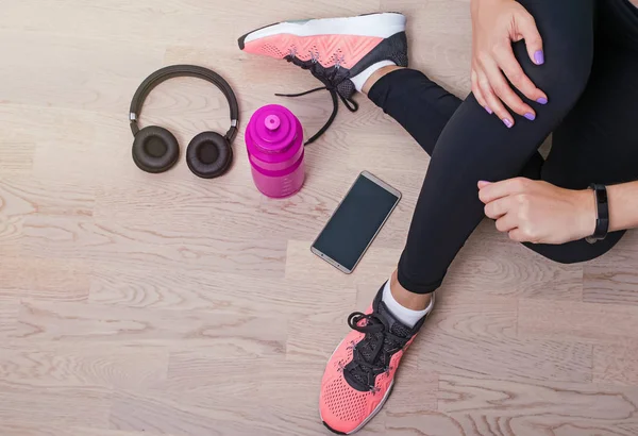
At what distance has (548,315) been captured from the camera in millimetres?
1055

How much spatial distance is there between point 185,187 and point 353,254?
33 cm

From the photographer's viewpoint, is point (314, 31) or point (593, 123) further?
point (314, 31)

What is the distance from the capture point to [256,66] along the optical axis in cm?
113

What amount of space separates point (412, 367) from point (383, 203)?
11.7 inches

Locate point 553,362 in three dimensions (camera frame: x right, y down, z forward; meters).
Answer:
(0.42, 0.26, 1.04)

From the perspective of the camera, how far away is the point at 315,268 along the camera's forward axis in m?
1.06

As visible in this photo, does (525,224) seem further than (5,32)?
No

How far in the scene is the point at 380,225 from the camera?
107 centimetres

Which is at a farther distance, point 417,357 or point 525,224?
point 417,357

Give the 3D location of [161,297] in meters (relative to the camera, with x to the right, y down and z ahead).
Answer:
(-0.28, 0.14, 1.05)

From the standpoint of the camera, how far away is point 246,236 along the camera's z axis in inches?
42.3

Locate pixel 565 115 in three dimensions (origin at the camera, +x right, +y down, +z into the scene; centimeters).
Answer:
(30, -12, 70)

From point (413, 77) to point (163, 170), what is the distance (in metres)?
0.48

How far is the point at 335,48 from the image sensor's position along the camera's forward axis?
108cm

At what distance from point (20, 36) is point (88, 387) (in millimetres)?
682

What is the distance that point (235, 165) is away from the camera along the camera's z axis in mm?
1091

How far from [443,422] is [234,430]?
364mm

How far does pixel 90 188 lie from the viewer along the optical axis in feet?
3.57

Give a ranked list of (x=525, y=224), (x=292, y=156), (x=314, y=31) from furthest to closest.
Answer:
(x=314, y=31), (x=292, y=156), (x=525, y=224)

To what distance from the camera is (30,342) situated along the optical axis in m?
1.04

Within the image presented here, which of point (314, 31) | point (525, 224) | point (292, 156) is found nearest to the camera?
point (525, 224)

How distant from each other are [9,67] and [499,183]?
0.95 m
